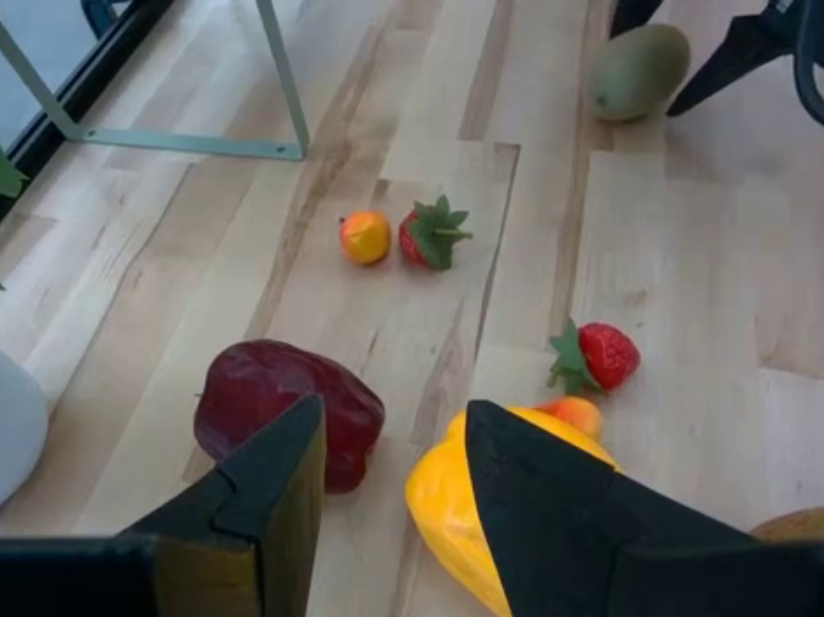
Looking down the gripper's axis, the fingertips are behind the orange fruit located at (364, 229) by 22.8 centimeters.
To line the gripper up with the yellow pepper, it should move 2.4 centimeters to the right and 7.3 centimeters down.
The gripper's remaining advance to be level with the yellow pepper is 7.9 centimeters.
